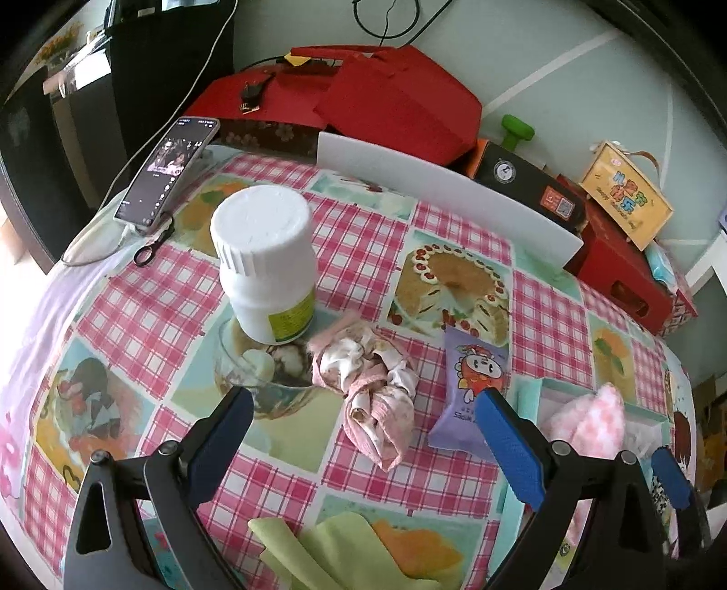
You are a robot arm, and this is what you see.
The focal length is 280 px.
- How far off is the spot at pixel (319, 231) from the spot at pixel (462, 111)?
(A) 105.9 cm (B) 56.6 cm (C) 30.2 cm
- (C)
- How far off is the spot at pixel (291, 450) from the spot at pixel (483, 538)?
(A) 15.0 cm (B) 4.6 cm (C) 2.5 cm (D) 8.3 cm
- (A)
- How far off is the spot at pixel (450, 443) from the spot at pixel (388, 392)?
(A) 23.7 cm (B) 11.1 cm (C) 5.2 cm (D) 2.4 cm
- (C)
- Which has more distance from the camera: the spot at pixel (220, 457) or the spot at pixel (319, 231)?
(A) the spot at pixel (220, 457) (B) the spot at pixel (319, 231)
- (B)
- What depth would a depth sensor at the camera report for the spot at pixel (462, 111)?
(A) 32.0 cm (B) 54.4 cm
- (A)
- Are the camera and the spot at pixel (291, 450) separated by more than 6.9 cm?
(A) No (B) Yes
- (B)
